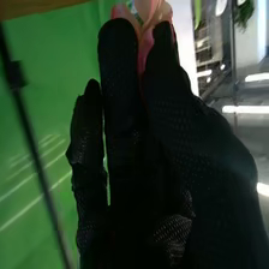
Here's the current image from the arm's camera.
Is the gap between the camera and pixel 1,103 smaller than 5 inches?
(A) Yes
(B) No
B
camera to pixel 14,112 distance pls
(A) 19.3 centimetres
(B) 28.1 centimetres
B
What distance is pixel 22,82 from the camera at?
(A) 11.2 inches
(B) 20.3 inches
A
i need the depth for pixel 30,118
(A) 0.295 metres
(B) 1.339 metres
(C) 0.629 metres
A
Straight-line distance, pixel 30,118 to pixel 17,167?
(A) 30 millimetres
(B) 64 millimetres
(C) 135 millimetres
B
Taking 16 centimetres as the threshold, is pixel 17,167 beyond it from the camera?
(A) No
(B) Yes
B
